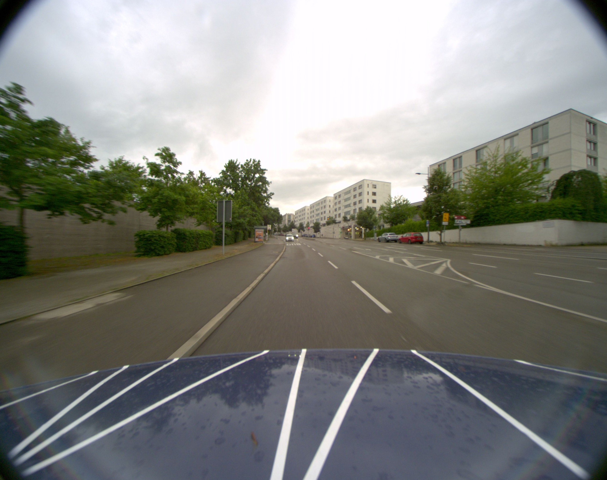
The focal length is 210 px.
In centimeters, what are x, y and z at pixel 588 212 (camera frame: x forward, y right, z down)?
(1889, 2515, -264)

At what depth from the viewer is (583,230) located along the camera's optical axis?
19.2 meters

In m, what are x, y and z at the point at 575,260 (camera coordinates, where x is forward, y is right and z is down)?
(11.65, 14.80, 0.96)

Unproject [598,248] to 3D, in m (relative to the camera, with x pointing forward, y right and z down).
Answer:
(17.55, 24.20, 0.47)

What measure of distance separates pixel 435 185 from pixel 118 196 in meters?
28.4

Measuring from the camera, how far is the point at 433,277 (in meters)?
8.46

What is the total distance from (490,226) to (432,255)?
15.1 m

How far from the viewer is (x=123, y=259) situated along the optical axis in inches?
492

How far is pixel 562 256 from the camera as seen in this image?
13.0 metres

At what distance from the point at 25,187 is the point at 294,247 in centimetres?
2280

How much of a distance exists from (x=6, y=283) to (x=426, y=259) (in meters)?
18.4

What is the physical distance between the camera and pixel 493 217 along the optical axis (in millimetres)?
23835

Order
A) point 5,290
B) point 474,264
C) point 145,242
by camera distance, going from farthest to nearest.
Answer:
point 145,242, point 474,264, point 5,290

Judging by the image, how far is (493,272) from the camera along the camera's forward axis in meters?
8.91

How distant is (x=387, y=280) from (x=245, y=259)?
971 cm

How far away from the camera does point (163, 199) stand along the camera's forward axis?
13930mm

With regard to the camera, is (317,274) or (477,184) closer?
(317,274)

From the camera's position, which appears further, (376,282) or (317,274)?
(317,274)

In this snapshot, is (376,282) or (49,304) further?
(376,282)

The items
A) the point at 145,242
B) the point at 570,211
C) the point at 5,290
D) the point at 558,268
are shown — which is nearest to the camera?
the point at 5,290

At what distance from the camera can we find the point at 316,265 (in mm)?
12138

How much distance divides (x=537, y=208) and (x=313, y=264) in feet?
74.4

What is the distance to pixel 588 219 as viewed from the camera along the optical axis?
1864 cm
